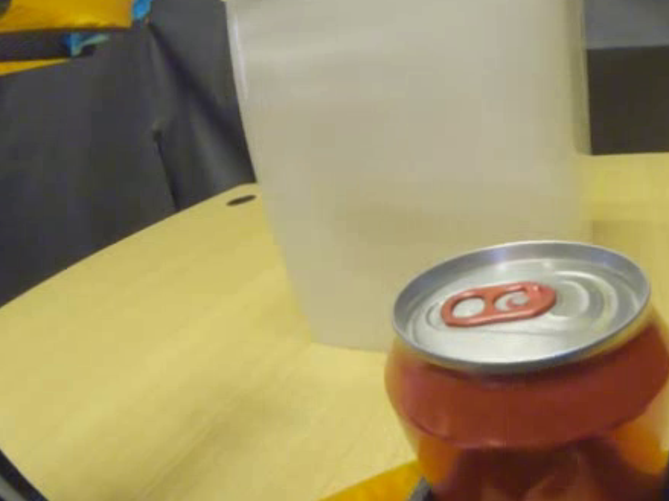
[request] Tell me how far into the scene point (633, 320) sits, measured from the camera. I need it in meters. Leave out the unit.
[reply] 0.075
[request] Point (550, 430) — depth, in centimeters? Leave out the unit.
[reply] 7.4
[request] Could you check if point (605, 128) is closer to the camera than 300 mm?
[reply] no
